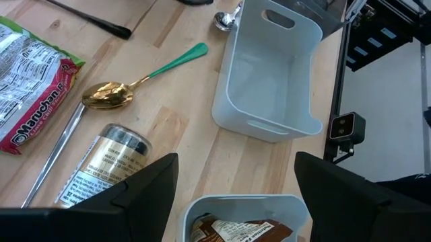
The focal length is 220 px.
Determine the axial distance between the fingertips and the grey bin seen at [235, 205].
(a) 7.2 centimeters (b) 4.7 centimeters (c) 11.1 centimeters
(c) 11.1 centimeters
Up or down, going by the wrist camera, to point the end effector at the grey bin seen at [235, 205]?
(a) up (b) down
(b) down
